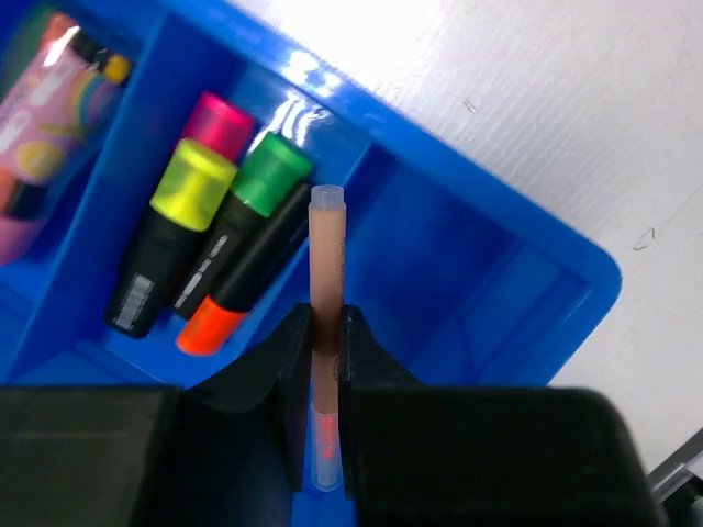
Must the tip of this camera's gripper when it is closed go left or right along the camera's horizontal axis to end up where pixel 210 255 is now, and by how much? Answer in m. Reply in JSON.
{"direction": "left", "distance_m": 0.059}

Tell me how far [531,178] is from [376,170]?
7.4 cm

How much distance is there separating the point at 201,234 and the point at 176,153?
38 millimetres

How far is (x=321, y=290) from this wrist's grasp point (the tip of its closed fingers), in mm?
16

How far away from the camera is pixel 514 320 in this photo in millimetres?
164

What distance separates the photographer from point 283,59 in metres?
0.12

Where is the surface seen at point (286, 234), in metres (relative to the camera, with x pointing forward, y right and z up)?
(0.200, -0.026, 0.015)

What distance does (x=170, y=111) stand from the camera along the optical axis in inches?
7.14

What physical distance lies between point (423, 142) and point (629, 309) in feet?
0.53

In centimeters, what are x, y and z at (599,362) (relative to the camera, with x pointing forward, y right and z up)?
(22.4, 13.4, -5.0)

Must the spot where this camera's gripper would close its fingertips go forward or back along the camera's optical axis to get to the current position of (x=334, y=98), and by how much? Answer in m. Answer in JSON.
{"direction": "back", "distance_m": 0.026}

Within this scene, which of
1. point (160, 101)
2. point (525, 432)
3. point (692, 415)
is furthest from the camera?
point (692, 415)

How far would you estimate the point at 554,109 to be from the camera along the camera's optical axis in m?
0.19

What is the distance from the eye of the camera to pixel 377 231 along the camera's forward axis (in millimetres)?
214

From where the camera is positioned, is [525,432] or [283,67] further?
[283,67]

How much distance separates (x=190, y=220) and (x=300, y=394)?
129 mm

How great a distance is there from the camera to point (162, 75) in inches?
6.41

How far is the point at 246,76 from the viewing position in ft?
0.66

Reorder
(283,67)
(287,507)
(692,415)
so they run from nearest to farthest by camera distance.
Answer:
(287,507) < (283,67) < (692,415)

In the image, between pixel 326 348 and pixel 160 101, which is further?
pixel 160 101

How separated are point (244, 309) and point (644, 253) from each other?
0.646ft

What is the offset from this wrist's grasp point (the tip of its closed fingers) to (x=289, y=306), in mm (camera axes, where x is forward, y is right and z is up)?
(78, -23, -4)

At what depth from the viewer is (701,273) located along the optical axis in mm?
206

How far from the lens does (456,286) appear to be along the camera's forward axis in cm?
21.7

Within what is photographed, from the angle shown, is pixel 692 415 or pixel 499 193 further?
pixel 692 415

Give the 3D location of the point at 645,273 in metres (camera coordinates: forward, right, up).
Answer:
(0.209, 0.148, -0.003)

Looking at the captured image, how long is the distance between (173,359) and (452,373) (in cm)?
15.6
